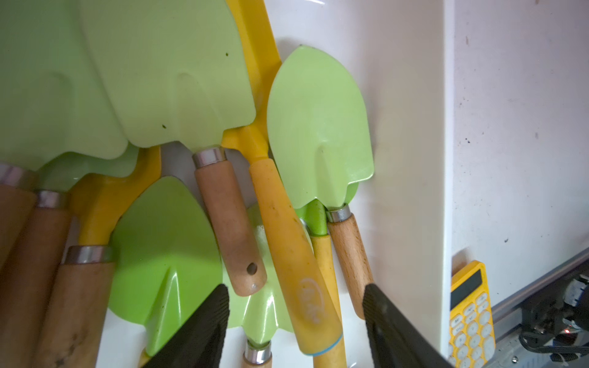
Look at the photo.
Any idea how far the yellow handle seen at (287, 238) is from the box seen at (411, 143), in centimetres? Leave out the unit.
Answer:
9.3
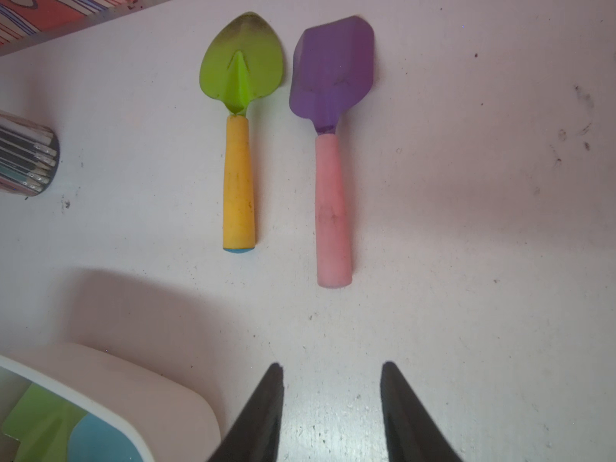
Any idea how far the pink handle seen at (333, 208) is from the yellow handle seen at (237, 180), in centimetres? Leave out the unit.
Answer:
8.5
